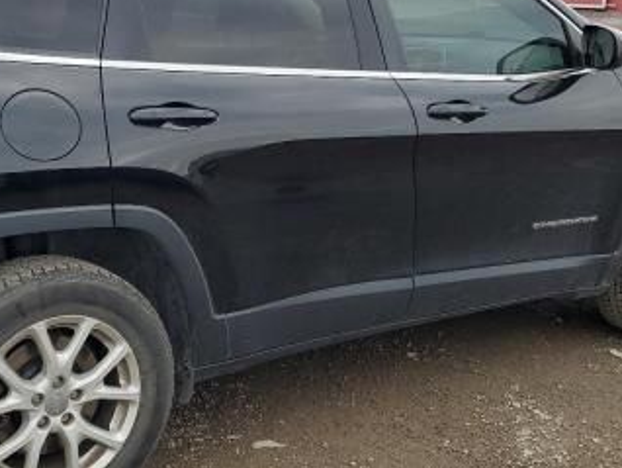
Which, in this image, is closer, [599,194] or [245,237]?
[245,237]

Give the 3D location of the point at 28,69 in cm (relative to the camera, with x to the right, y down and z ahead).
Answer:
(-77, -45, 258)

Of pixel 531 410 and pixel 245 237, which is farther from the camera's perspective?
pixel 531 410

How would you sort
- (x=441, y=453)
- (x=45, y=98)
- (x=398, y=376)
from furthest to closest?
1. (x=398, y=376)
2. (x=441, y=453)
3. (x=45, y=98)

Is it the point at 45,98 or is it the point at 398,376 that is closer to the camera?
the point at 45,98

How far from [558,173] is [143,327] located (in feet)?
6.06

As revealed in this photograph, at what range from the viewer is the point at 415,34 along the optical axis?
3496 mm

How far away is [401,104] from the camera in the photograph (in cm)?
333

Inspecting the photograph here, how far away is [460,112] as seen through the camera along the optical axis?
349 centimetres

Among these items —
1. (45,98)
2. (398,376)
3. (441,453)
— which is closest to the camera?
(45,98)

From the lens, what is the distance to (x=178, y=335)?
3.04 metres

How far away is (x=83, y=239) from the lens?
9.15 ft

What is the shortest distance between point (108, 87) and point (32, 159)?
327mm

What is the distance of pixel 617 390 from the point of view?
13.0 ft

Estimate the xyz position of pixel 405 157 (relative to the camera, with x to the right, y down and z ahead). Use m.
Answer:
(0.32, -0.26, 3.34)

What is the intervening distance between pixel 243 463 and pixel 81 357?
2.51 feet

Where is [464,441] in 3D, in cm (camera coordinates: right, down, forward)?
(53, 72, 349)

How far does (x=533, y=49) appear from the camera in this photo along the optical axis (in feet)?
12.7

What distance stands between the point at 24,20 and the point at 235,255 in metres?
0.95

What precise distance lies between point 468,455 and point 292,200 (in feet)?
3.56

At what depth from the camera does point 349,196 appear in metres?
3.22

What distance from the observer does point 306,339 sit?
3.29m

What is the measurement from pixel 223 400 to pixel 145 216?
1.20 m
